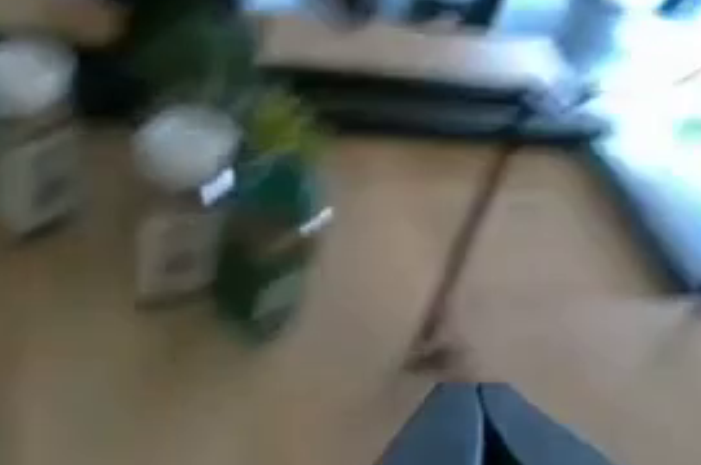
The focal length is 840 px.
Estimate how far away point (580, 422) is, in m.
0.455
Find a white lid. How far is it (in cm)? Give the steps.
Location: (184, 143)
Edge pixels: (133, 148), (236, 148)
Size in pixels = 236 - 133 = 103 px
Physical size: about 5.3 cm
Distance from the camera = focal length * physical size / size in pixels = 840 * 5.3 / 103 = 43.2 cm
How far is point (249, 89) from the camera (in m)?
0.523
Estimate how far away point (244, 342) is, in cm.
48.9
